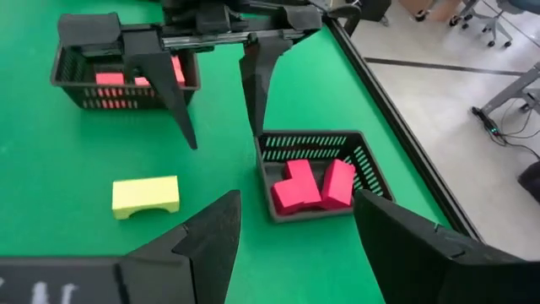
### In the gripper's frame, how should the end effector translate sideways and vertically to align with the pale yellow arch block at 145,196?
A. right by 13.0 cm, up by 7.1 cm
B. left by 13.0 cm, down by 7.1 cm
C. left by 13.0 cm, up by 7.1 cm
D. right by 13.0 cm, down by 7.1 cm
B

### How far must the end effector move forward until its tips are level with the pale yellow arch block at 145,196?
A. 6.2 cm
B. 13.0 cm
B

